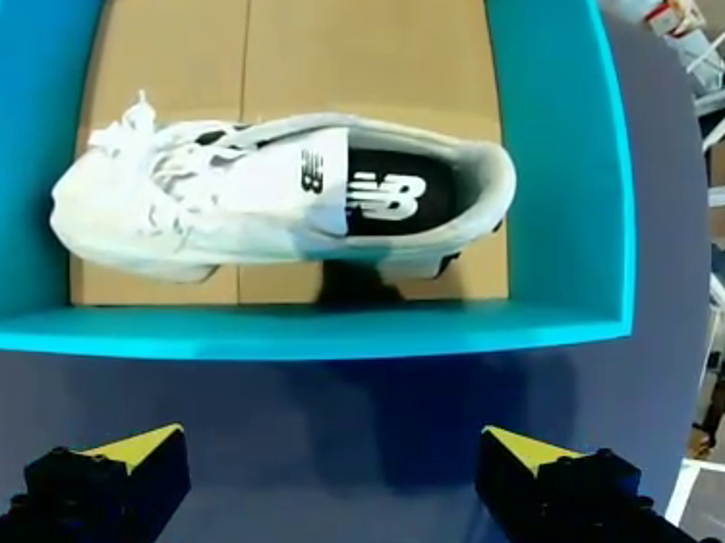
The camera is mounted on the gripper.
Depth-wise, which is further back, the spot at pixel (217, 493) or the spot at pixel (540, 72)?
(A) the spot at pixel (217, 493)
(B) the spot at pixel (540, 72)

A

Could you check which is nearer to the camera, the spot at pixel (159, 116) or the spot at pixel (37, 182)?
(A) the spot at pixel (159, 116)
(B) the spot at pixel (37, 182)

B

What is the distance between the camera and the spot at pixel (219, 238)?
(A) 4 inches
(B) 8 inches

B

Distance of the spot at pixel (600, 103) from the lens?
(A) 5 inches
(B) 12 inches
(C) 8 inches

C

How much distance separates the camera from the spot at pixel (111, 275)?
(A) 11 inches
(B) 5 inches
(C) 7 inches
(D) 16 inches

A

